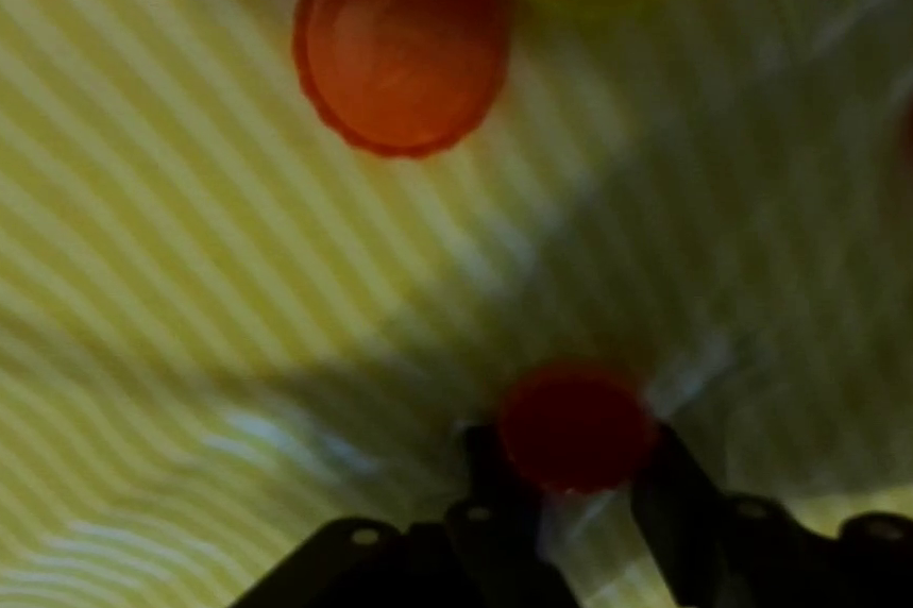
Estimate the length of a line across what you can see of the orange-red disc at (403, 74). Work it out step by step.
Real size ≈ 3.2 cm
Edges: (298, 74), (505, 74)
Size in pixels = 505 - 298 = 207 px
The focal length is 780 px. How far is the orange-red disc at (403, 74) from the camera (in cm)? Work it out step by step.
Distance = focal length × real size / size in pixels = 780 × 3.2 / 207 = 12.1 cm
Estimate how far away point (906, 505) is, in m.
0.160
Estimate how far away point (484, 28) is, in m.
0.114
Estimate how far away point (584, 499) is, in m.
0.171
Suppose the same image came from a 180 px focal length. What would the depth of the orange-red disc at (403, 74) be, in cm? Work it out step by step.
Distance = focal length × real size / size in pixels = 180 × 3.2 / 207 = 2.8 cm
